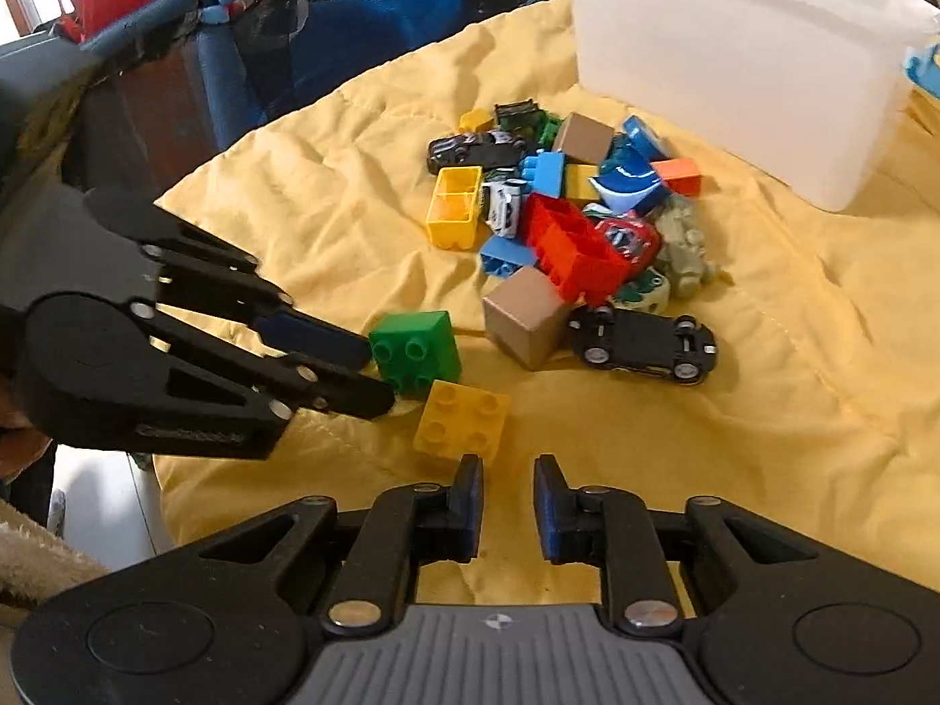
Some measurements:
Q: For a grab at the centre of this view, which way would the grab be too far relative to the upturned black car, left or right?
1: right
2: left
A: 2
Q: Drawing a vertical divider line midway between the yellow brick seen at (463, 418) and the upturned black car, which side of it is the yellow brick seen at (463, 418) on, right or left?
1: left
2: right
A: 1
